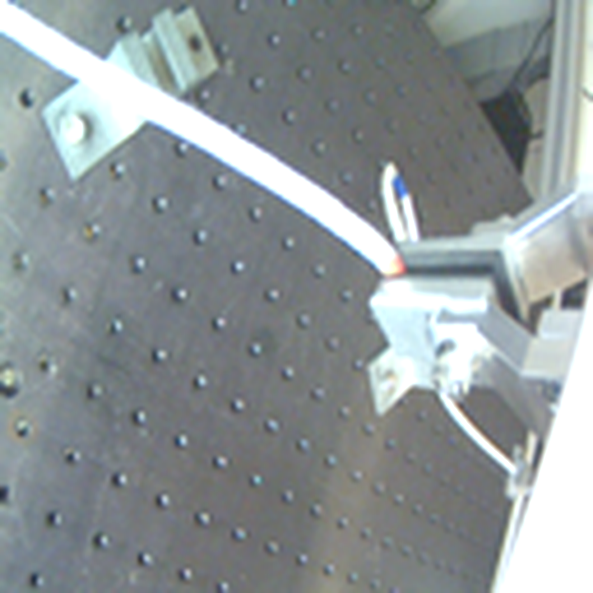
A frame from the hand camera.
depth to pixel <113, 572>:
22.2 centimetres.
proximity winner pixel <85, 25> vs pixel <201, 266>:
Pixel <85, 25>.
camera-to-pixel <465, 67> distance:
86.8 centimetres.
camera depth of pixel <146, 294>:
23.1 centimetres.
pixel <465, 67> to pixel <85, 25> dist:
82.2 centimetres.
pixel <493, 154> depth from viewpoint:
41.4 centimetres.
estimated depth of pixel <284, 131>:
27.8 centimetres.
